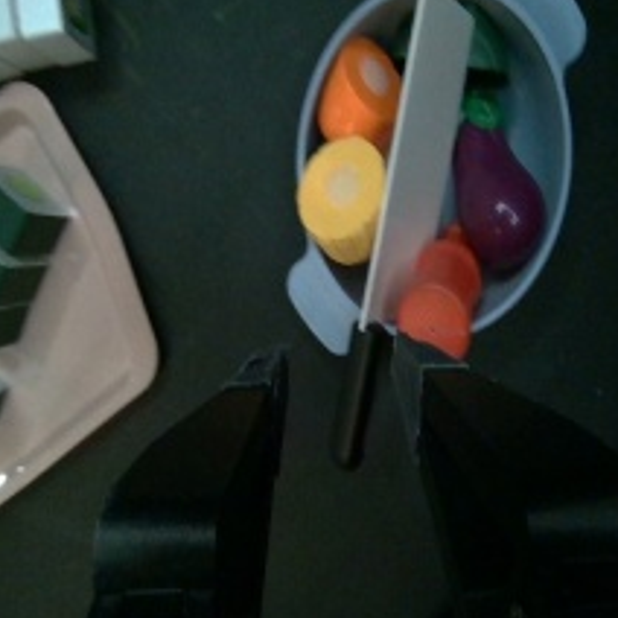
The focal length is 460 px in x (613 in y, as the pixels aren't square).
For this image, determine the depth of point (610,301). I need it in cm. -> The depth of point (610,301) is 23.4 cm.
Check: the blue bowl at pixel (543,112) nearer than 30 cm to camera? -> yes
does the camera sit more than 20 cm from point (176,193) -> yes
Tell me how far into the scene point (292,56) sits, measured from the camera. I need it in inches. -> Along the camera's viewing axis, point (292,56) is 9.7 in out.
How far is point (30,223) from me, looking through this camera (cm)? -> The range from the camera to point (30,223) is 24.0 cm.
